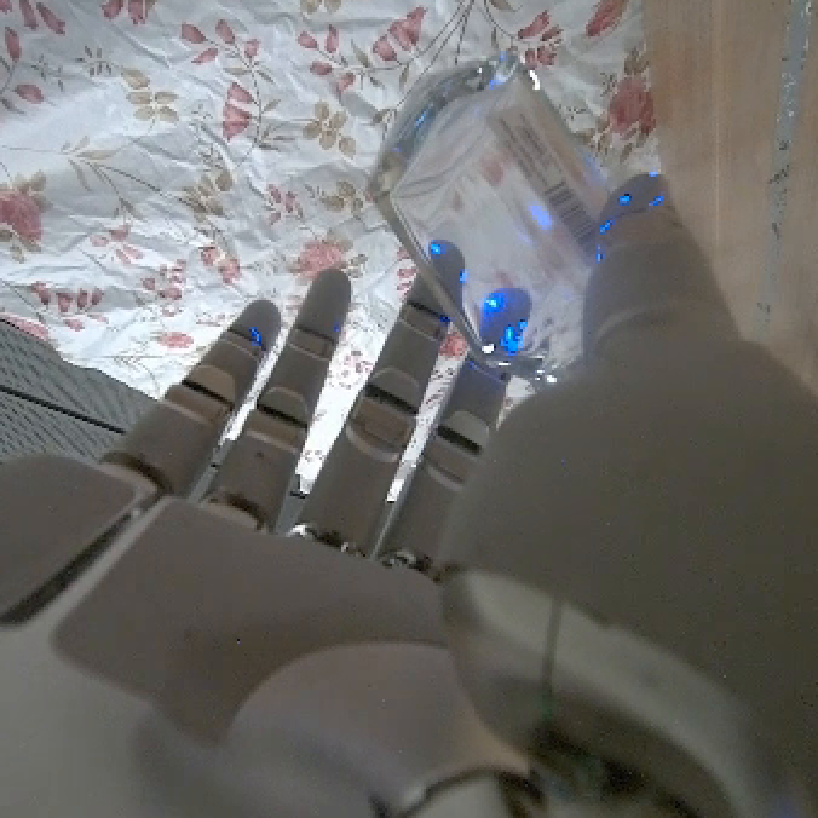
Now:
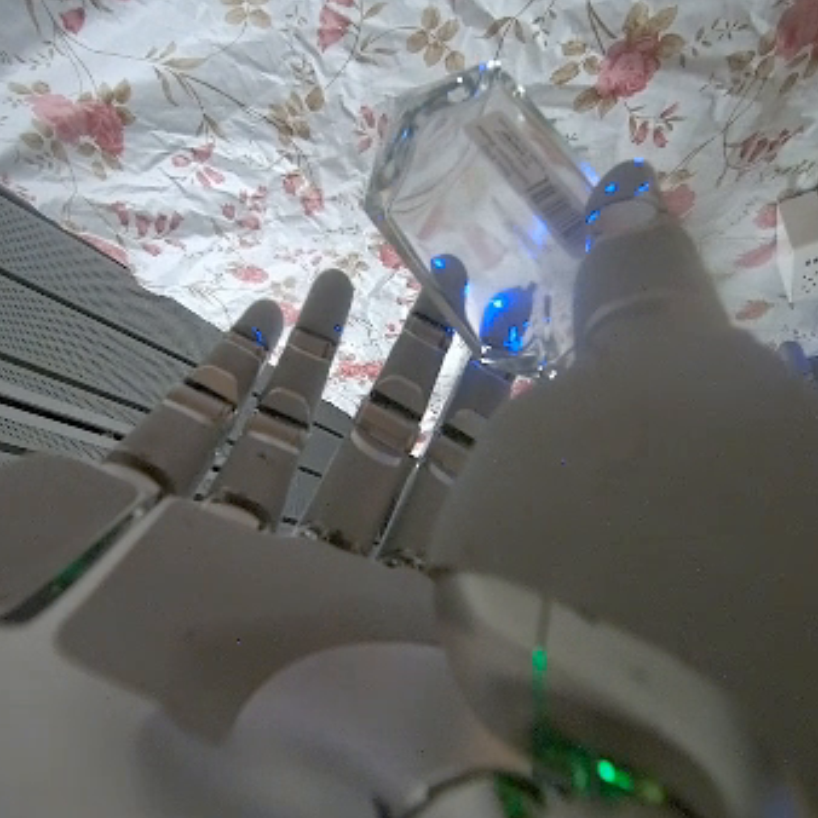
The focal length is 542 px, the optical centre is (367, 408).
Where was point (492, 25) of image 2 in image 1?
[376, 115]
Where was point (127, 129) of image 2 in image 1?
[44, 215]
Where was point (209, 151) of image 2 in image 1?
[126, 230]
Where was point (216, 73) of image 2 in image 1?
[129, 162]
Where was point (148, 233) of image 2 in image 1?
[70, 309]
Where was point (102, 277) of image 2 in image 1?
[23, 354]
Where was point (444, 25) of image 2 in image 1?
[334, 116]
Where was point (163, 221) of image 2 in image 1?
[84, 297]
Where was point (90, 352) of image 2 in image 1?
[11, 428]
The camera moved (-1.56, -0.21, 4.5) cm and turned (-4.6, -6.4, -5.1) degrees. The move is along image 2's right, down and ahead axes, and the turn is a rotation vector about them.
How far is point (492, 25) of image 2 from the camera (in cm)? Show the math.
In image 1: (376, 115)
Lens distortion: small, but non-square pixels can throw off triangulation
Depth ≈ 48.3 cm
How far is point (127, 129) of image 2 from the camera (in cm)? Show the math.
In image 1: (44, 215)
Lens distortion: small, but non-square pixels can throw off triangulation
Depth ≈ 58.2 cm
